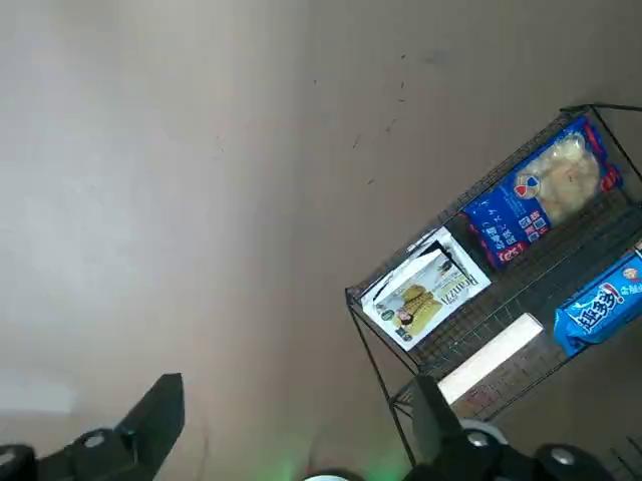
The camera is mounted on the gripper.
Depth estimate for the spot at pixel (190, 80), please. About 52.6 cm.
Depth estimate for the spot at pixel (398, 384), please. About 62.6 cm.
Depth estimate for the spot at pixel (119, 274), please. About 58.9 cm.
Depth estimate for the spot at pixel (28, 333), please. About 61.2 cm.
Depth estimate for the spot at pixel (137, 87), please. About 52.9 cm.
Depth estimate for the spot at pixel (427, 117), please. About 53.5 cm.
